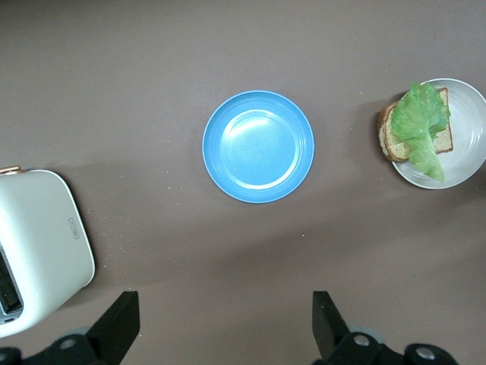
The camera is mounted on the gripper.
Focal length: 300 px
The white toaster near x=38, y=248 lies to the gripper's left.
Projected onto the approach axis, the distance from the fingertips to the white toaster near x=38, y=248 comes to 9.8 inches.
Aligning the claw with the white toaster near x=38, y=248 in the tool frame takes 11.3 inches to the left and 1.9 inches down.
